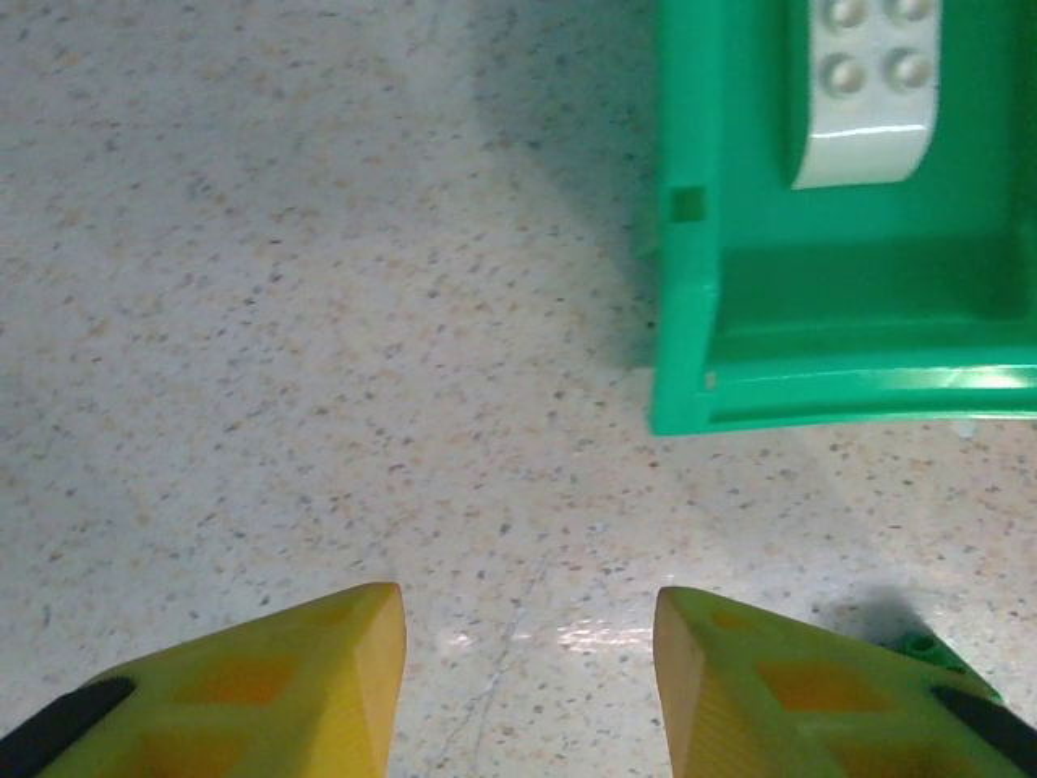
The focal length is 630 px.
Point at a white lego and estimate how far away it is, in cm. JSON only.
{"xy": [872, 60], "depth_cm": 16.3}
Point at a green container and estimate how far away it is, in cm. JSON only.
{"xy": [844, 303], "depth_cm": 19.1}
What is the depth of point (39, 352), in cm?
21.9
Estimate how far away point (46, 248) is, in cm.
21.3
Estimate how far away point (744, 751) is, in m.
0.057
